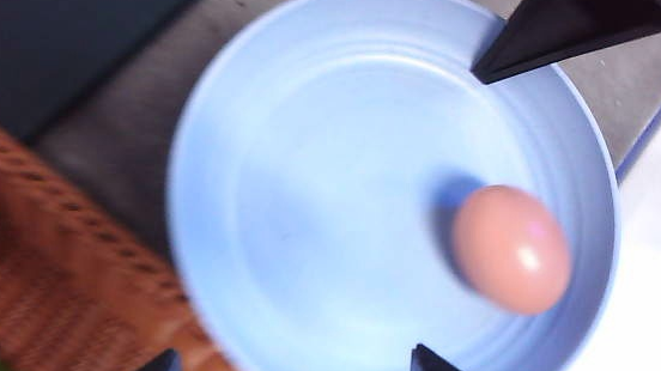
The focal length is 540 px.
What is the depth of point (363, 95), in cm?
27.3
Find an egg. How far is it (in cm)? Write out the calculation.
Pixel: (510, 249)
Edge pixels: (463, 201), (560, 298)
Size in the image = sqrt((560 - 463)^2 + (298 - 201)^2) = 137 px
Real size ≈ 6.0 cm
Distance = focal length * real size / size in the image = 540 * 6.0 / 137 = 23.6 cm
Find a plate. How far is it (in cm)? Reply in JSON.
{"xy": [325, 183], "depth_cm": 26.9}
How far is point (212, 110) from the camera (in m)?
0.244
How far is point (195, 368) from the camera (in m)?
0.285
